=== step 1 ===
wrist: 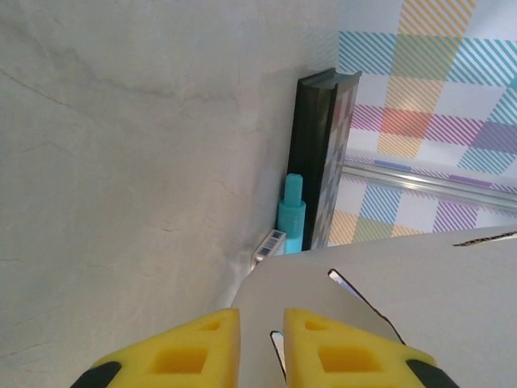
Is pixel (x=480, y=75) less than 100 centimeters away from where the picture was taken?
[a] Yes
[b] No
[a] Yes
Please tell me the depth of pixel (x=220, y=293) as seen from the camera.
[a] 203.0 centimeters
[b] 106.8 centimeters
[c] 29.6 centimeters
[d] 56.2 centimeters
[c] 29.6 centimeters
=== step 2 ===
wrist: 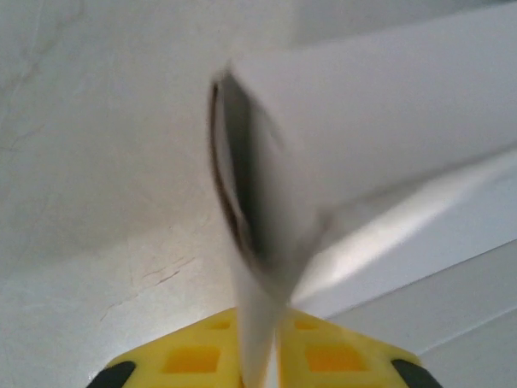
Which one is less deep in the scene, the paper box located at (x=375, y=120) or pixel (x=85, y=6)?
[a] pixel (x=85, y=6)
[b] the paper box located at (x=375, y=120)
[a] pixel (x=85, y=6)
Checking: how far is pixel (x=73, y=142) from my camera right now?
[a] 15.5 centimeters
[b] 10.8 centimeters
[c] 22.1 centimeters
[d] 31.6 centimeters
[b] 10.8 centimeters
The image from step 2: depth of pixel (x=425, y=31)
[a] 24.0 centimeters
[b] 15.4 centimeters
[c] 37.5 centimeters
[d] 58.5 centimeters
[b] 15.4 centimeters
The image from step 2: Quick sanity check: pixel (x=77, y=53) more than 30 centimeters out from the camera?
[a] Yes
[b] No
[b] No
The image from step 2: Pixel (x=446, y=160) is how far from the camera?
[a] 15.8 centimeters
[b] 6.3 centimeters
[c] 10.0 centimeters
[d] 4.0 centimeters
[a] 15.8 centimeters
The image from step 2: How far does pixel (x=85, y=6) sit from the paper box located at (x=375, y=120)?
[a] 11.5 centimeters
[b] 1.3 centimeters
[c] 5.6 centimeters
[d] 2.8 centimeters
[a] 11.5 centimeters
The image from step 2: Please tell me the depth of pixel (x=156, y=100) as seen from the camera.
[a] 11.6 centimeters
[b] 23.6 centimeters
[a] 11.6 centimeters
